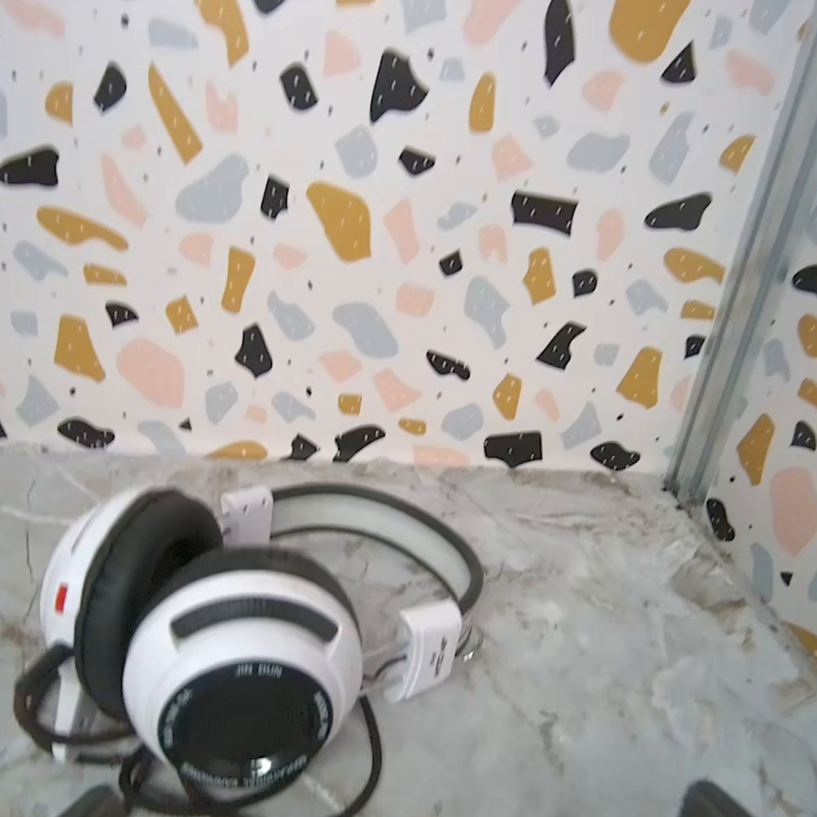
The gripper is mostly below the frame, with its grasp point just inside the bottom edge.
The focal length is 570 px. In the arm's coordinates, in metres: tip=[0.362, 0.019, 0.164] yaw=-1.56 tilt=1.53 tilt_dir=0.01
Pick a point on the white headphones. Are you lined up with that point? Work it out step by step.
White headphones: pixel (205, 626)
Where the gripper would land if lowered vertically: below the picture
Offset right in the picture ~ -0.069 m
Offset up in the picture ~ 0.106 m
Picture right, in the arm's axes = (cos(yaw), sin(yaw)) = (cos(-1.56), sin(-1.56)) = (0.011, -1.000)
Picture up, in the arm's axes = (-sin(yaw), cos(yaw)) = (1.000, 0.011)
Move = offset right * picture right + offset up * picture up = -0.069 * (0.011, -1.000) + 0.106 * (1.000, 0.011) = (0.105, 0.070) m
Target = tip + move = (0.362, 0.019) + (0.105, 0.070) = (0.467, 0.089) m
Distance to move = sqrt(0.105**2 + 0.070**2) = 0.126 m
Lined up (within 0.02 m)? 0.126 >= 0.02, so no
